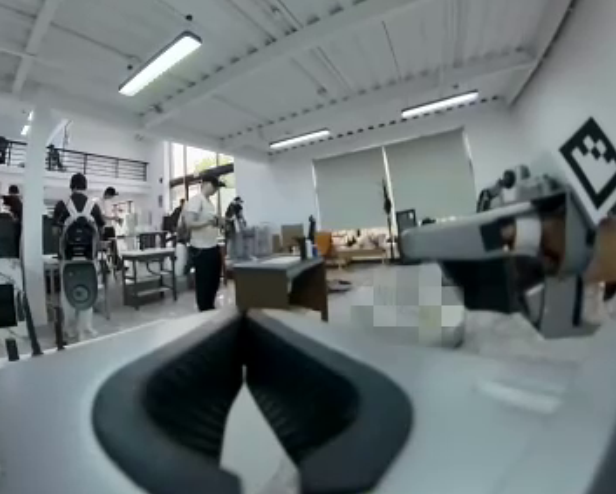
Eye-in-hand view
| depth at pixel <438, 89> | 3.29 m. |
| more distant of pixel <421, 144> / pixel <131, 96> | Pixel <421, 144>. |
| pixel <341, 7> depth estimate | 1.72 m. |
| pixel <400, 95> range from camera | 3.39 m. |
